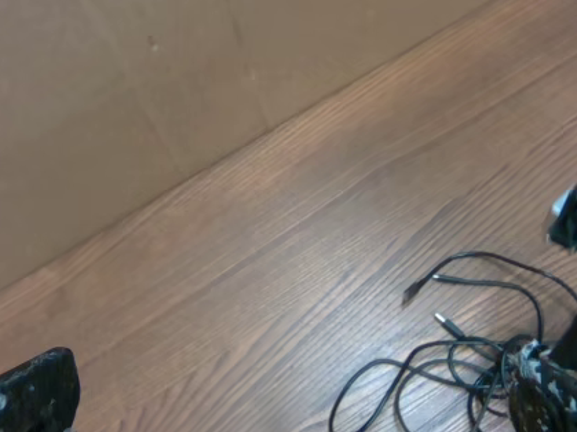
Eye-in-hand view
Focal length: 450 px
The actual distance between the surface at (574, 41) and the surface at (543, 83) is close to 10.6 cm.
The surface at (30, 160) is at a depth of 51.9 cm.
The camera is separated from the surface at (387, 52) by 72.0 cm.
